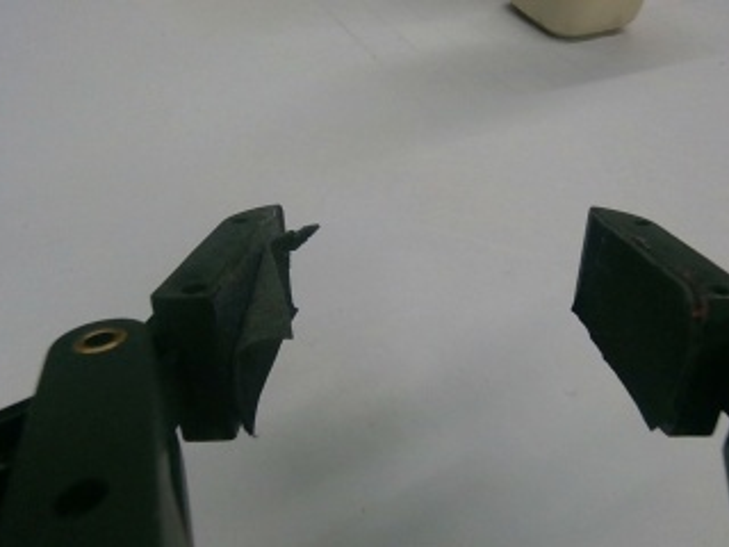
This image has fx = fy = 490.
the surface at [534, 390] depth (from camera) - 159 millimeters
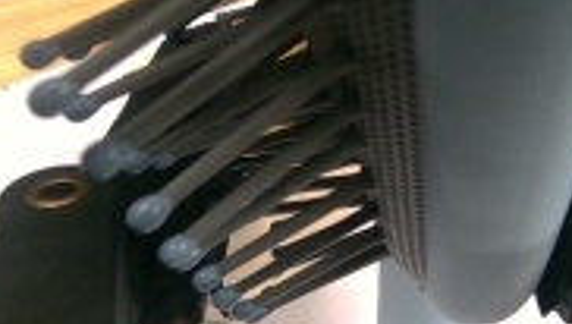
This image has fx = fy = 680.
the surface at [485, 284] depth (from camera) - 83 millimeters
